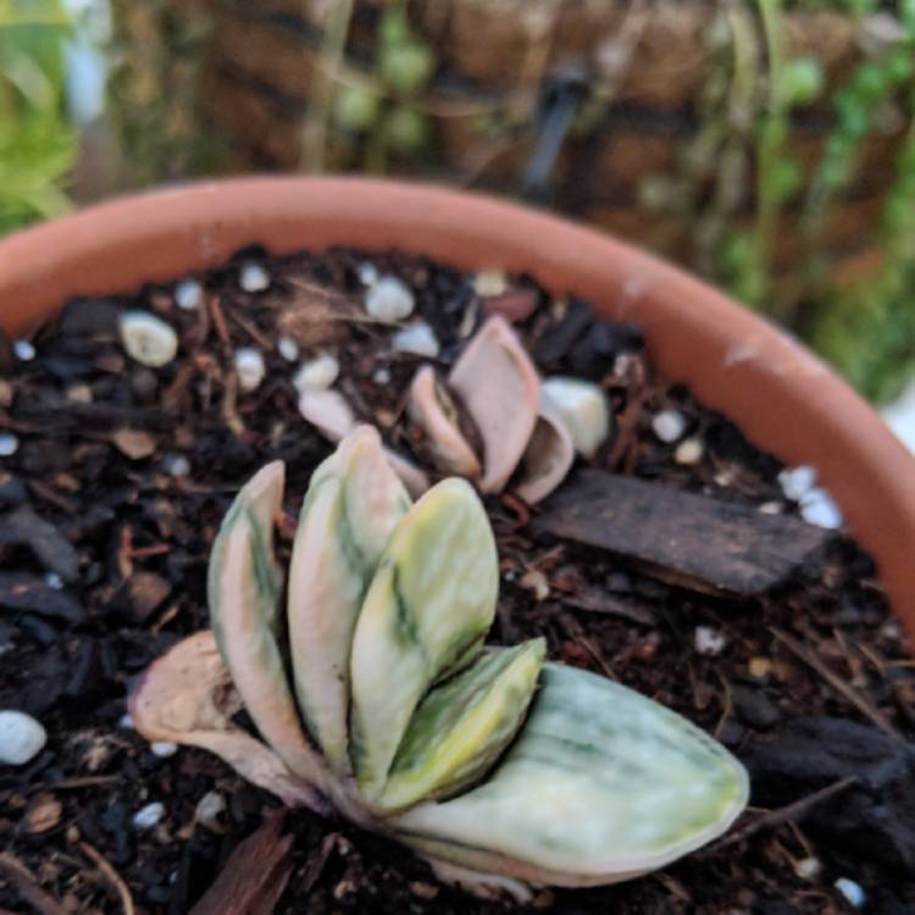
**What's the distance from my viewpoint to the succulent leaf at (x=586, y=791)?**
129 millimeters.

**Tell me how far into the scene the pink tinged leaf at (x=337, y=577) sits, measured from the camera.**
128 millimeters.

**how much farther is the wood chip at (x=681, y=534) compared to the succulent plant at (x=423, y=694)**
33 millimeters.

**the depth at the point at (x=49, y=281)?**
180 millimeters.

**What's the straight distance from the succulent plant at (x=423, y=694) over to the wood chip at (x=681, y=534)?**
43 millimeters.

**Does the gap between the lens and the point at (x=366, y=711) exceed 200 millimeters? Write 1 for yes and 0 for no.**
0

